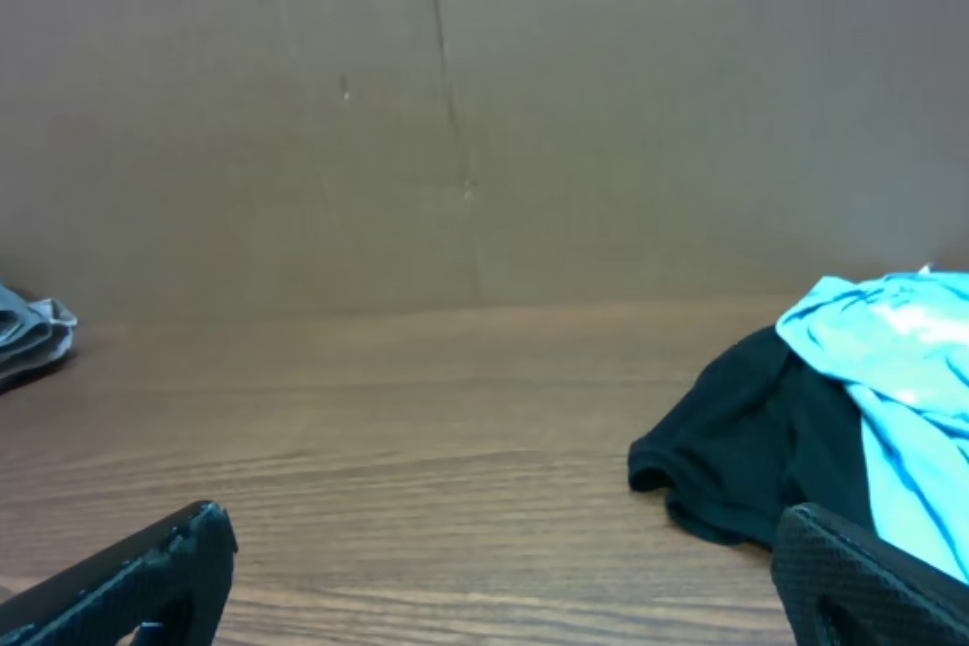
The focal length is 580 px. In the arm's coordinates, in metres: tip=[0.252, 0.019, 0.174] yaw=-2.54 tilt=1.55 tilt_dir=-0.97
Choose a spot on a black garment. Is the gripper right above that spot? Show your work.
Black garment: pixel (752, 449)
Spot straight below the gripper: below the image
Gap right in the image ≈ 0.137 m
Gap up in the image ≈ 0.218 m
Image right, in the arm's axes = (cos(yaw), sin(yaw)) = (cos(-2.54), sin(-2.54)) = (-0.824, -0.566)
Image up, in the arm's axes = (-sin(yaw), cos(yaw)) = (0.566, -0.824)
Move = gap right × image right + gap up × image up = 0.137 × (-0.824, -0.566) + 0.218 × (0.566, -0.824) = (0.010, -0.257) m
New position = tip + move = (0.252, 0.019) + (0.010, -0.257) = (0.262, -0.238) m
Length of the move = √(0.010² + (-0.257)²) = 0.257 m
Lined up (within 0.02 m)? 0.257 ≥ 0.02, so no
